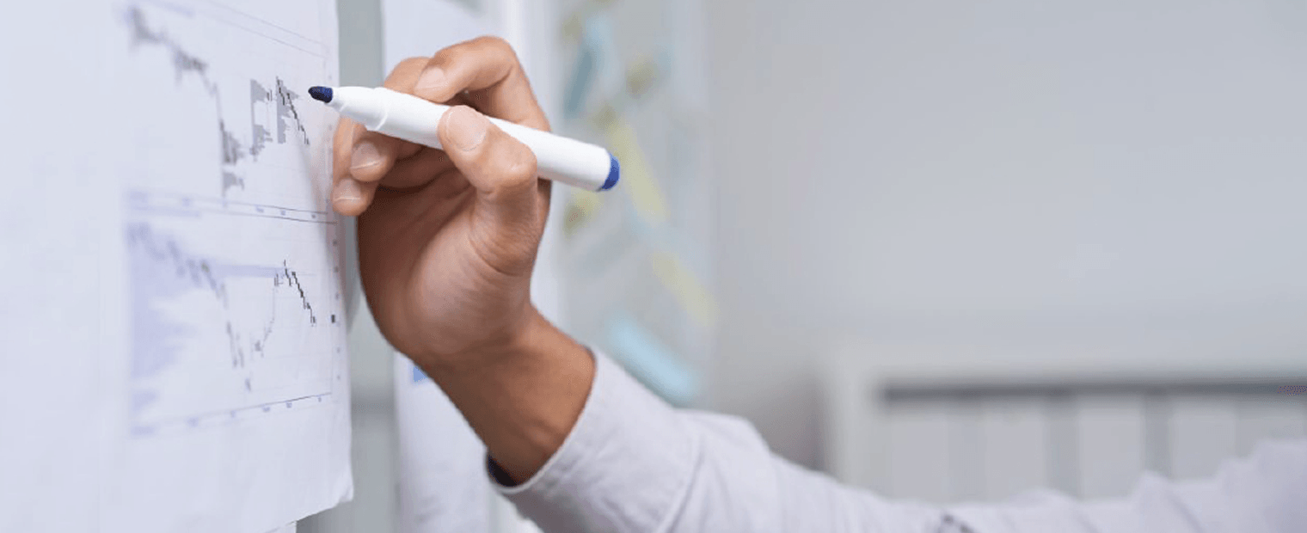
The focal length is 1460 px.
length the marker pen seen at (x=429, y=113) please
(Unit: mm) 125
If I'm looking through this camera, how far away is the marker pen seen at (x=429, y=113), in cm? 56.8
